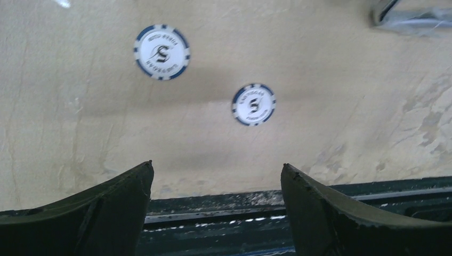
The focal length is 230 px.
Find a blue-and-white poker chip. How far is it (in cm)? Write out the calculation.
Location: (162, 48)
Edge pixels: (134, 52), (189, 52)
Size in the image = 189 − 134 = 55 px
Actual size ≈ 4.0 cm
Distance from the camera = focal length × actual size / size in the image = 230 × 4.0 / 55 = 16.7 cm
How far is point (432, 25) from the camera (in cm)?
19.7
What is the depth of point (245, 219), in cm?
27.1
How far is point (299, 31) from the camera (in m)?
0.19
